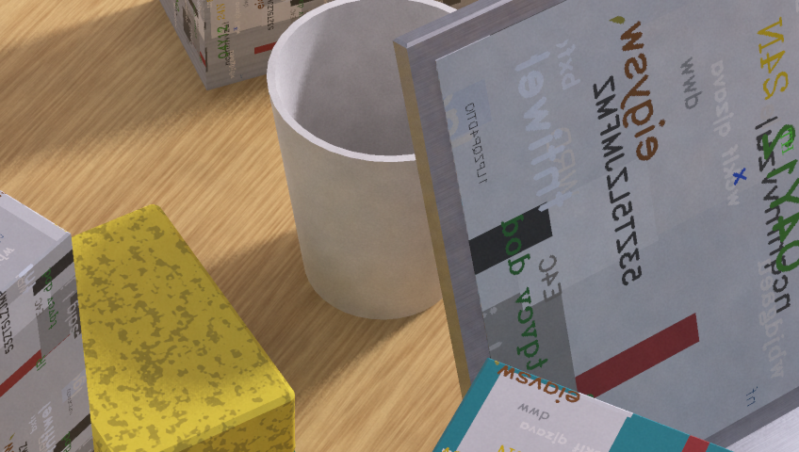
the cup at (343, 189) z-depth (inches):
35.6
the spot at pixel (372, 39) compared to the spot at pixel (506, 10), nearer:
spot at pixel (506, 10)
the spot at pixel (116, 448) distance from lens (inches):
34.5
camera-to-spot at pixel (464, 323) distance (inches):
32.6
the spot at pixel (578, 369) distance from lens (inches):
34.0
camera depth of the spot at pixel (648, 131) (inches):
33.1
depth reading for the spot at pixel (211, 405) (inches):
35.0
